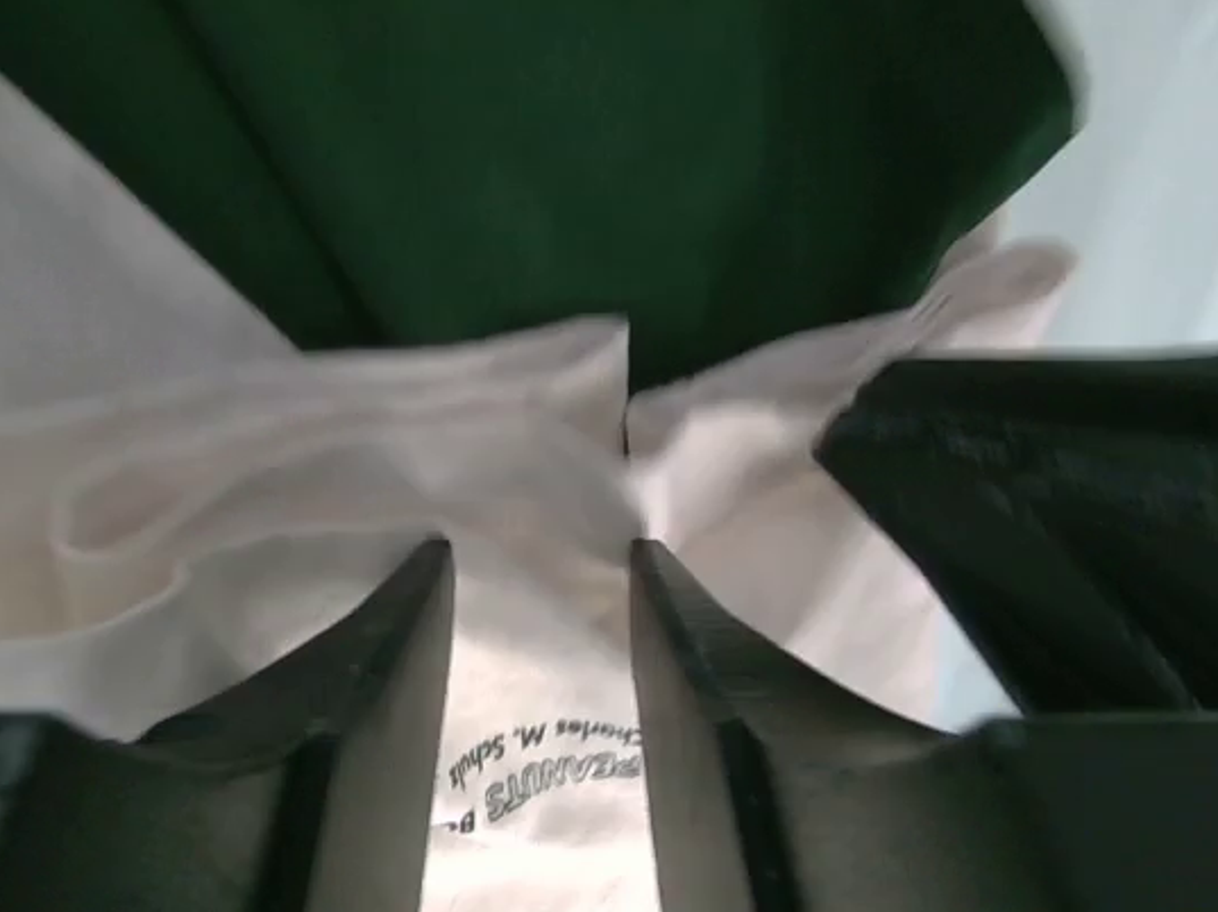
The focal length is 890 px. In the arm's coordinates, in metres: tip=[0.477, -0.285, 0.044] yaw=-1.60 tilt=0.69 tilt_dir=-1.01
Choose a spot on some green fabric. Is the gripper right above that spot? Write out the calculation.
Green fabric: pixel (427, 121)
Spot straight below the gripper: (507, 536)
Gap right in the picture ≈ -0.006 m
Gap up in the picture ≈ 0.069 m
Picture right, in the arm's axes = (cos(yaw), sin(yaw)) = (cos(-1.60), sin(-1.60)) = (-0.029, -1.000)
Picture up, in the arm's axes = (-sin(yaw), cos(yaw)) = (1.000, -0.029)
Move = gap right × picture right + gap up × picture up = -0.006 × (-0.029, -1.000) + 0.069 × (1.000, -0.029) = (0.069, 0.004) m
Goal = tip + move = (0.477, -0.285) + (0.069, 0.004) = (0.546, -0.281) m
Length of the move = √(0.069² + 0.004²) = 0.069 m
Lined up (within 0.02 m)? 0.069 ≥ 0.02, so no
